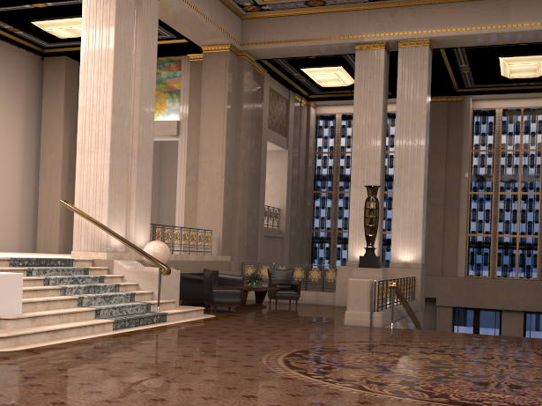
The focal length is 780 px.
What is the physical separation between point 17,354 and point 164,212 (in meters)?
20.7

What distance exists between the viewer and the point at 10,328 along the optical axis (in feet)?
29.7

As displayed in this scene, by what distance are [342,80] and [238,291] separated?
10.1 meters

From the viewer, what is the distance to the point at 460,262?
24.8m

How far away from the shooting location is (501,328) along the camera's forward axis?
2404 cm

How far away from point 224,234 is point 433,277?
8244 millimetres

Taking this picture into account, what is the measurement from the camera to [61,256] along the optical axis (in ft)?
49.3

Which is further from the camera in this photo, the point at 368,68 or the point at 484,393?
the point at 368,68

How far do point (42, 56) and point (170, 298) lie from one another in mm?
10361

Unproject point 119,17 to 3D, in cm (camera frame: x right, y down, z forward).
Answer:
(-276, -337, 1413)

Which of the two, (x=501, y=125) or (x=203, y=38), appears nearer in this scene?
(x=203, y=38)

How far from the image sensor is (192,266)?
17306mm

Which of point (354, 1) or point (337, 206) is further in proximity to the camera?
point (337, 206)

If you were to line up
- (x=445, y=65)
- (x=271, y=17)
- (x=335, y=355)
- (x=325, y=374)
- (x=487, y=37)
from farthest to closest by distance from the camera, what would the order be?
(x=445, y=65), (x=271, y=17), (x=487, y=37), (x=335, y=355), (x=325, y=374)

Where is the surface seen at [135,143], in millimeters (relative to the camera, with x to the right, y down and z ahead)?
(-2612, -1154, 14869)

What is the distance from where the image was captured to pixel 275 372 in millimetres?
7680

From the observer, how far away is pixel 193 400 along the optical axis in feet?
19.7

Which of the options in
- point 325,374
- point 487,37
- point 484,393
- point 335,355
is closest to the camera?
point 484,393

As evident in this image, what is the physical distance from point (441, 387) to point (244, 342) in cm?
344

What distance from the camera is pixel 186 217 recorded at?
20.3 metres

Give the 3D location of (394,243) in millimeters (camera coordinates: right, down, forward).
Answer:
(2903, 969, 18642)

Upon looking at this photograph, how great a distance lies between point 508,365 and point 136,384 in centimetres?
464

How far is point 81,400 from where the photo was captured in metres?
5.76
